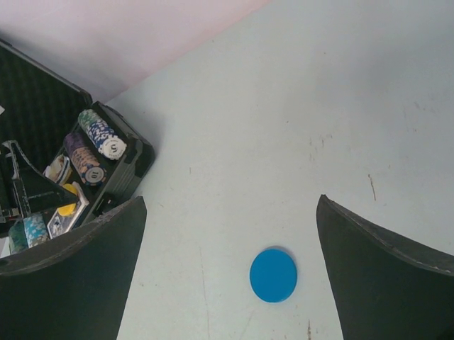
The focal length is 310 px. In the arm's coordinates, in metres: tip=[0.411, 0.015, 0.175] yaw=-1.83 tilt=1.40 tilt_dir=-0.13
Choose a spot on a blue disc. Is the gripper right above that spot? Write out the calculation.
Blue disc: at (273, 272)
Spot straight below the gripper: (344, 256)
Offset right in the picture ≈ -0.070 m
Offset up in the picture ≈ -0.007 m
Picture right, in the arm's axes = (cos(yaw), sin(yaw)) = (cos(-1.83), sin(-1.83)) = (-0.256, -0.967)
Picture up, in the arm's axes = (-sin(yaw), cos(yaw)) = (0.967, -0.256)
Move = offset right · picture right + offset up · picture up = -0.070 · (-0.256, -0.967) + (-0.007) · (0.967, -0.256) = (0.011, 0.069) m
Target = tip + move = (0.411, 0.015) + (0.011, 0.069) = (0.422, 0.084) m
Distance to move = √(0.011² + 0.069²) = 0.070 m
Lined up (within 0.02 m)? 0.070 ≥ 0.02, so no
